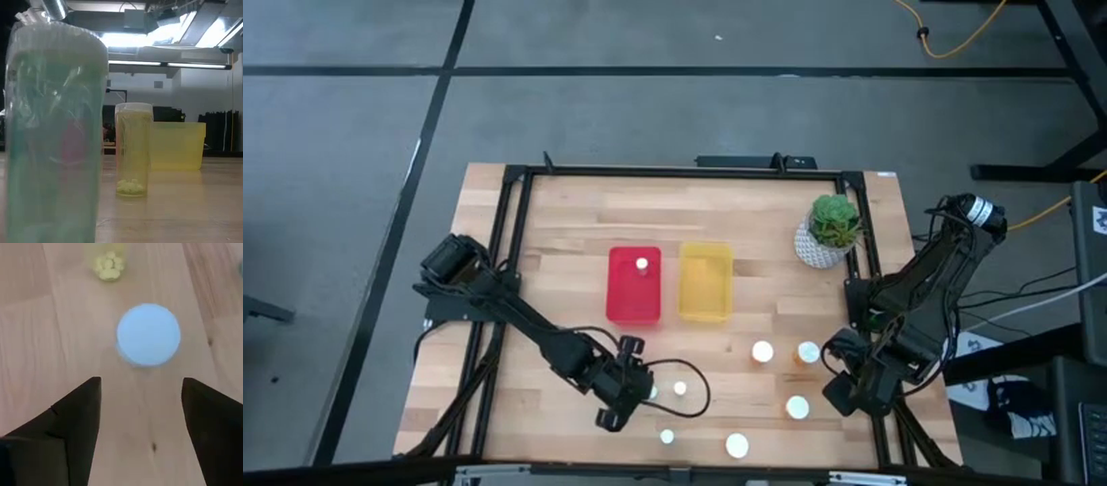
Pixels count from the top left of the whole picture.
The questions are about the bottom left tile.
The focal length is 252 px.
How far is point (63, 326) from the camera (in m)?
0.170
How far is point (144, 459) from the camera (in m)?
0.158
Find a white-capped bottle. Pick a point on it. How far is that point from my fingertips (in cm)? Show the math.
Where the fingertips would meet: at (142, 392), depth ~ 11.0 cm
White-capped bottle: at (147, 334), depth ~ 10.3 cm
Ahead = object depth - fingertip depth = 10.3 - 11.0 = -0.7 cm
Right of the fingertips ~ 0.2 cm
Down from the fingertips ~ -2.5 cm
Distance = sqrt(ahead**2 + right**2 + down**2) = sqrt((-0.7)**2 + 0.2**2 + (-2.5)**2) = 2.6 cm
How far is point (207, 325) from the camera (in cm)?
16.5
